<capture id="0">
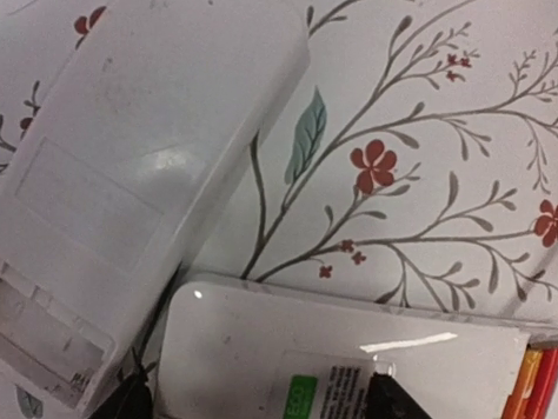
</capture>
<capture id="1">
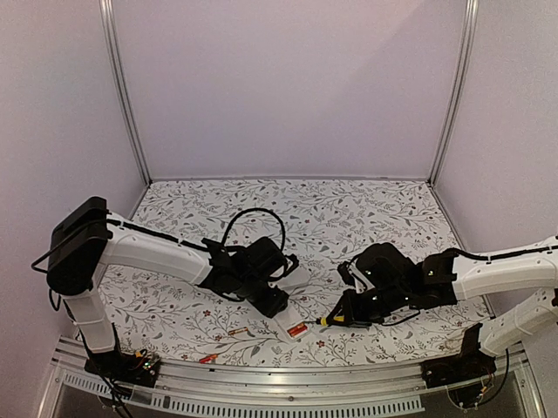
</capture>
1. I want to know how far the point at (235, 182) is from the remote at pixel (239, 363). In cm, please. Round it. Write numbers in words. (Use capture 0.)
Five centimetres.
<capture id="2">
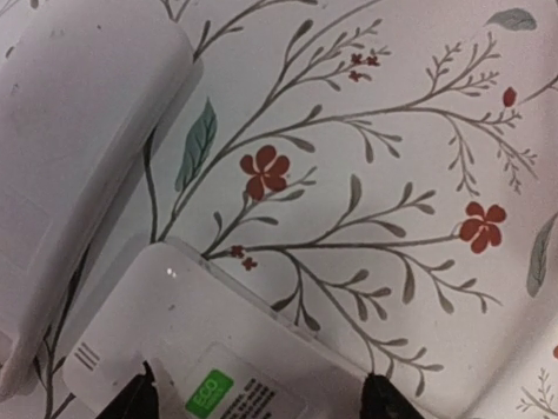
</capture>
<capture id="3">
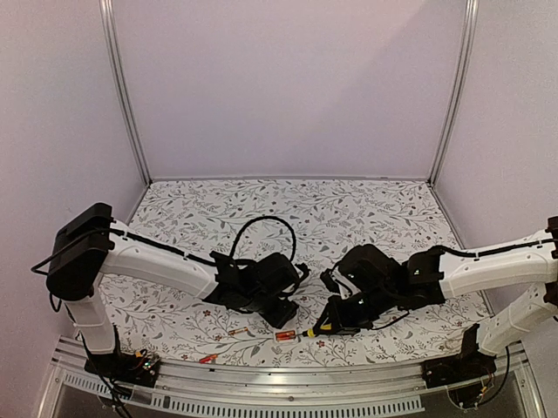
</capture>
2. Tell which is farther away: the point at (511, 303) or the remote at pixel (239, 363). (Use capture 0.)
The point at (511, 303).
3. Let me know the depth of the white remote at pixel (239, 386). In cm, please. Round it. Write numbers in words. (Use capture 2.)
Ten centimetres.
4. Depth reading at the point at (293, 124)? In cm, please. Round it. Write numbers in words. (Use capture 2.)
Twelve centimetres.
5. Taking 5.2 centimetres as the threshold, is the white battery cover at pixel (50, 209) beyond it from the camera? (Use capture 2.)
Yep.
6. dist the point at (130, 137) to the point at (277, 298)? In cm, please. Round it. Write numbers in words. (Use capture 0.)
Five centimetres.
